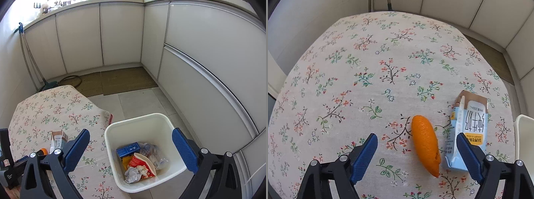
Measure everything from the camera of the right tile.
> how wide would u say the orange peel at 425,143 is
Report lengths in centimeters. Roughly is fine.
3 centimeters.
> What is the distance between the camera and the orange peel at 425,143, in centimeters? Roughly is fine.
13 centimeters.
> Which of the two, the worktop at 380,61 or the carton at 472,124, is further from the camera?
The worktop.
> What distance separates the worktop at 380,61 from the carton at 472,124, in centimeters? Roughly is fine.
20 centimeters.
